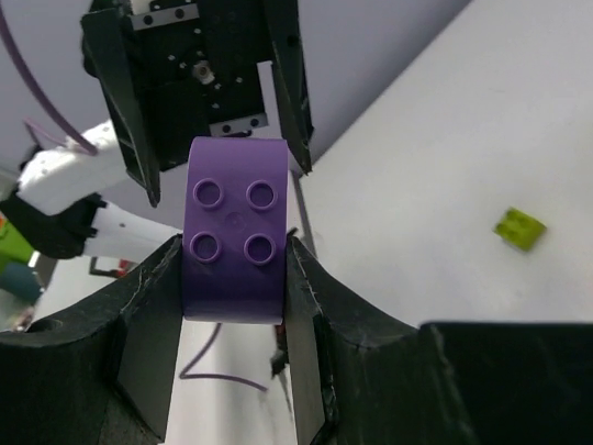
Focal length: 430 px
To push the small lime-green brick at (516, 227) off the farther of the photo's left and right edges, which side of it do I poke, right or left? right
Would a camera move just long enough to touch the small lime-green brick at (516, 227) be too short to touch the purple brick at (237, 176)? no
Under the rule 'ignore the purple brick at (237, 176) unless it is the farther of it and the small lime-green brick at (516, 227) from the lens', is the purple brick at (237, 176) ignored? yes
Which arrow key, right or left, moves a cursor on this image from the small lime-green brick at (516, 227) toward the purple brick at (237, 176)? left
